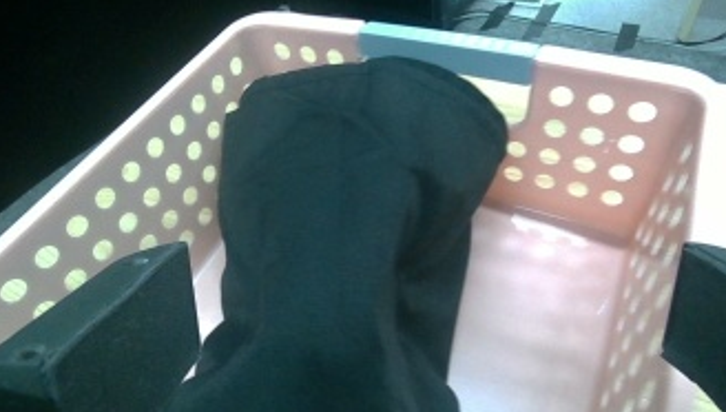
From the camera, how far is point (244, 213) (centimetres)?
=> 17.9 centimetres.
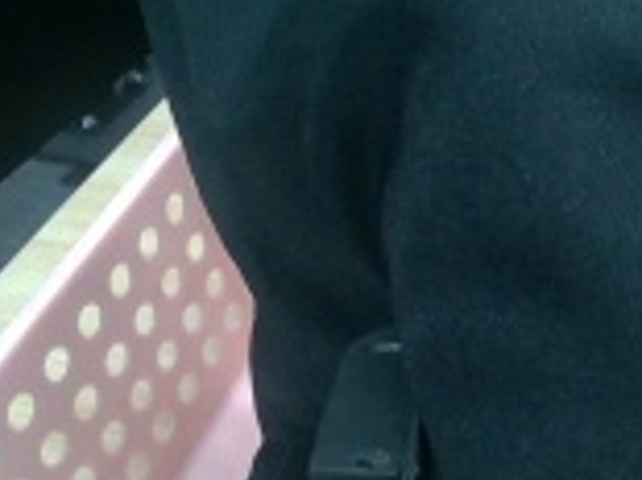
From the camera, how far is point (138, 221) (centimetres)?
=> 25.8 centimetres.
